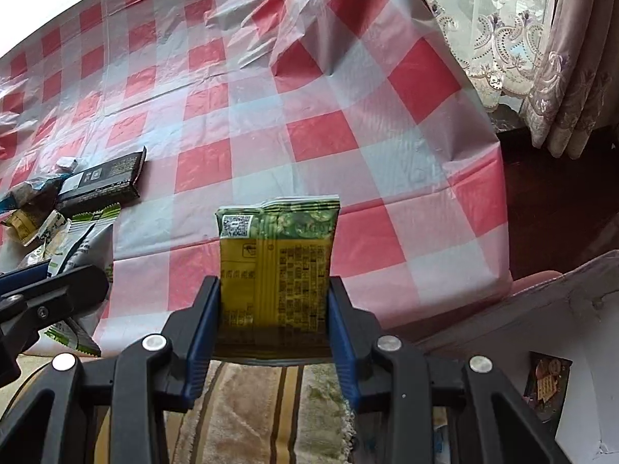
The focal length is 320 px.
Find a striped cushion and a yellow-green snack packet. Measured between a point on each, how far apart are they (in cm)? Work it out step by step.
Striped cushion: pixel (269, 447), depth ≈ 11.5 cm
Yellow-green snack packet: pixel (276, 264), depth ≈ 11.3 cm
Gap in the image plane ≈ 9.3 cm
Depth gap = 11.5 - 11.3 = 0.2 cm
Distance = √(gap in the image plane² + depth gap²) = √(9.3² + 0.2²) = 9.3 cm
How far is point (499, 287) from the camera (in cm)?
17.0
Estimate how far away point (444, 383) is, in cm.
6.0
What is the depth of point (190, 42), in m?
0.429
